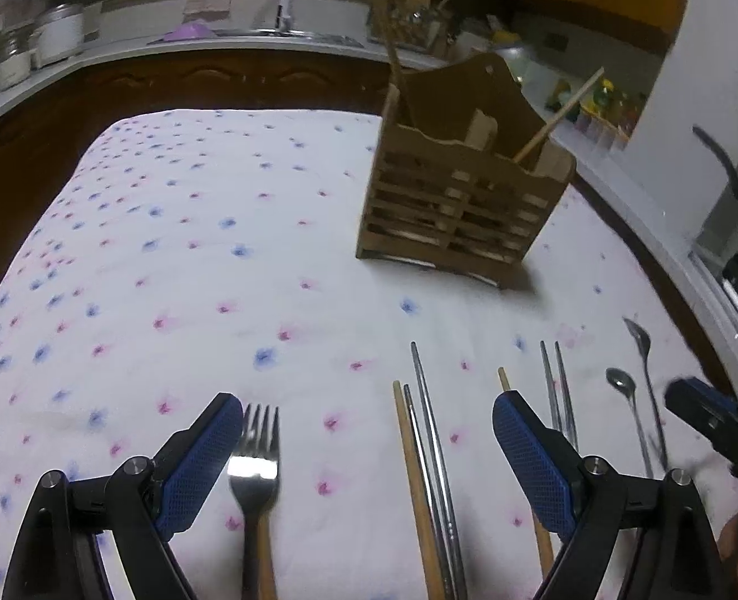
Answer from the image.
the surface at <261, 277> distance from viewpoint (inches):
10
depth at the surface at <437, 310> (inches):
10
the surface at <542, 166> camera depth (inches):
10
the surface at <417, 214> distance to camera (inches):
10
depth of the surface at <602, 405> (inches):
9
the surface at <512, 252> z-depth (inches):
11
